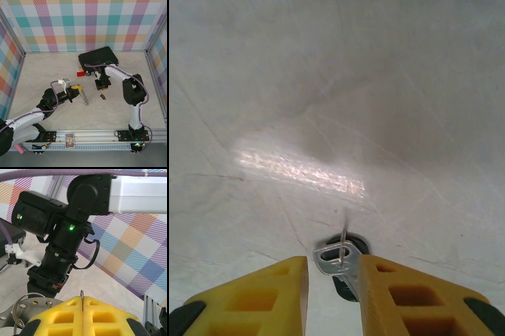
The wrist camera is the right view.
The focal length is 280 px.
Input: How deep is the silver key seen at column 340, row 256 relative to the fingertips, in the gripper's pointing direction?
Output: 37 mm.
